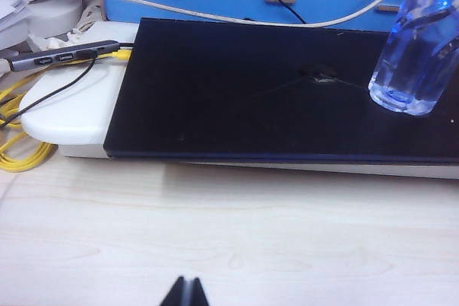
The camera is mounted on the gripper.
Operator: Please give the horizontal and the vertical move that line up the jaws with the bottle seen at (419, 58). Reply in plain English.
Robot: Move the gripper 15.8 cm right and 0.9 cm up.
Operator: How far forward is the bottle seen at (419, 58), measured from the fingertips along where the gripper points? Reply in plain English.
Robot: Looks like 20.1 cm.
